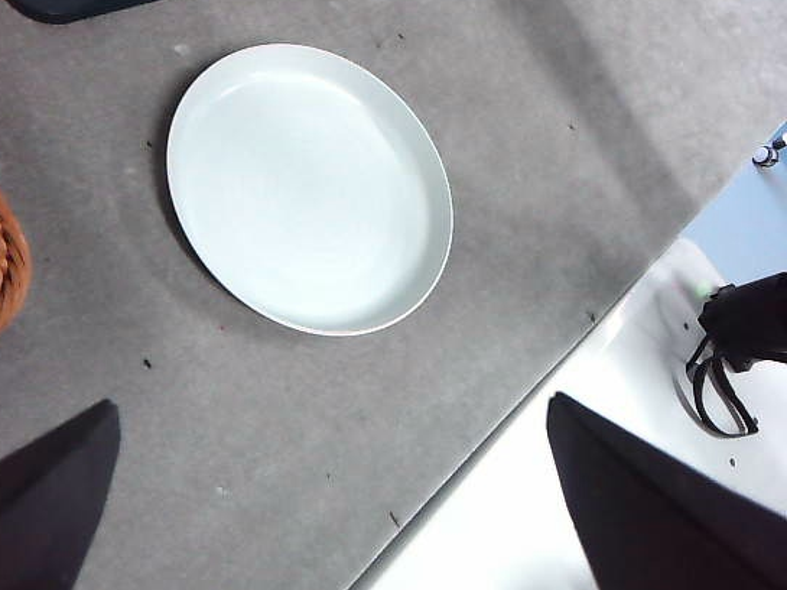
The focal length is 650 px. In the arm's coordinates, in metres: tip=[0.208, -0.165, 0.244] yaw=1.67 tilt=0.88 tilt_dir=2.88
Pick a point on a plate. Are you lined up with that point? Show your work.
Plate: pixel (306, 177)
Where the gripper would land if it went straight down: (148, 511)
Offset right in the image ≈ 0.070 m
Offset up in the image ≈ 0.194 m
Image right, in the arm's axes = (cos(yaw), sin(yaw)) = (cos(1.67), sin(1.67)) = (-0.099, 0.995)
Image up, in the arm's axes = (-sin(yaw), cos(yaw)) = (-0.995, -0.099)
Move = offset right × image right + offset up × image up = 0.070 × (-0.099, 0.995) + 0.194 × (-0.995, -0.099) = (-0.200, 0.050) m
Target = tip + move = (0.208, -0.165) + (-0.200, 0.050) = (0.008, -0.115) m
Length of the move = √((-0.200)² + 0.050²) = 0.206 m
Lined up (within 0.02 m)? 0.206 ≥ 0.02, so no
